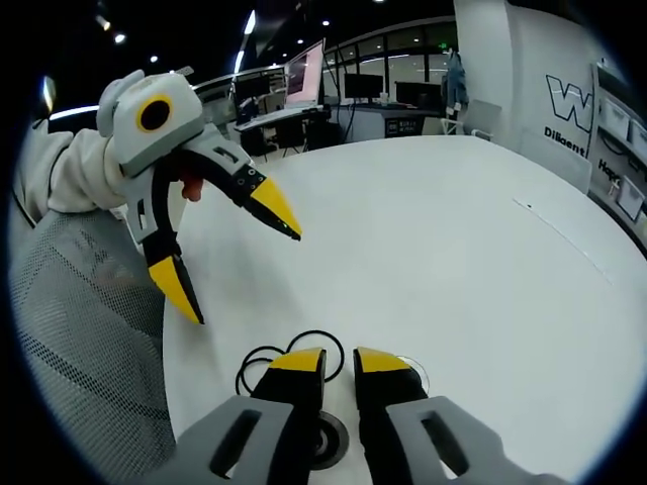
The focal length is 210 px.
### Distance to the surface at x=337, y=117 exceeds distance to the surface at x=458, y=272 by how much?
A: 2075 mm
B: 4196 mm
A

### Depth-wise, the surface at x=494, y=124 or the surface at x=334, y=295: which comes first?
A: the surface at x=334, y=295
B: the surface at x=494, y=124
A

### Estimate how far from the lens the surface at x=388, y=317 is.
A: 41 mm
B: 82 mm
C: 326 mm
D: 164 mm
D

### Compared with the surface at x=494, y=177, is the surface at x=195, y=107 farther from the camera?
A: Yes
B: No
B

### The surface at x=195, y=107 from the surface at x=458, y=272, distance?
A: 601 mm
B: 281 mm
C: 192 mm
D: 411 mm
B

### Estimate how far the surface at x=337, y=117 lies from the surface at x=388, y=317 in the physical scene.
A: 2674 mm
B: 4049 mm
A

